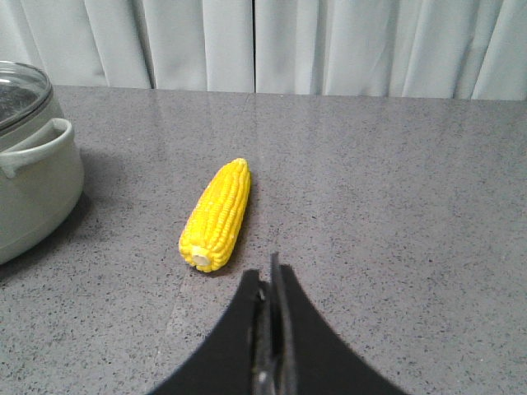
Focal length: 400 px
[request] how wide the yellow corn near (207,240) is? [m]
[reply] 0.048 meters
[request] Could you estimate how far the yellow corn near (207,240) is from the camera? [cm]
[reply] 36.7 centimeters
